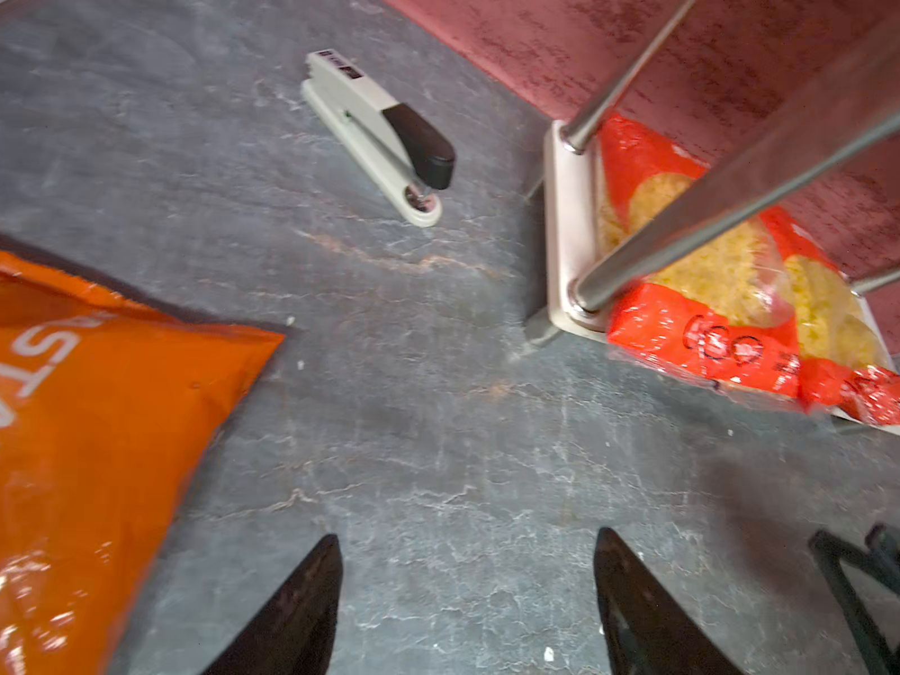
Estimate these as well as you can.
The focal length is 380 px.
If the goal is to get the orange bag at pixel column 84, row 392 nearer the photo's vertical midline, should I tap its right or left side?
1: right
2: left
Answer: 2
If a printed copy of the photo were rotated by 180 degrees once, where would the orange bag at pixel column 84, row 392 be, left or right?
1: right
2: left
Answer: 1
